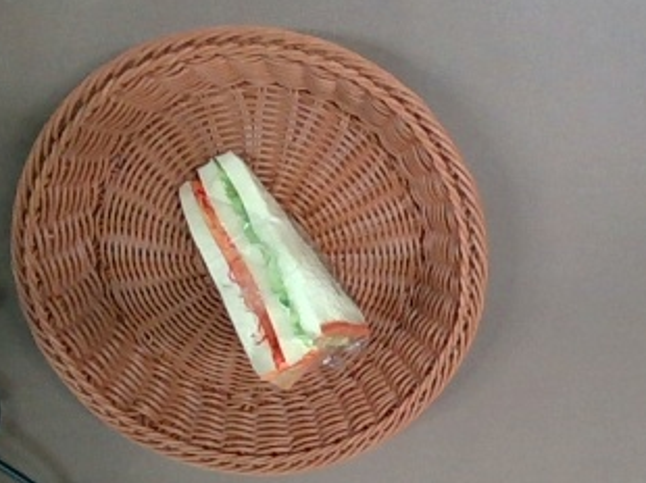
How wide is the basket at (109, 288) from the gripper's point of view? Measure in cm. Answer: 29.2
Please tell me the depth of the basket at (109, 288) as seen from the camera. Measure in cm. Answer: 54.9
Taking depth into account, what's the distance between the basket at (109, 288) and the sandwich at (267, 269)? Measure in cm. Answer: 15.0
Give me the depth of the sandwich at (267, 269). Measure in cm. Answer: 46.0
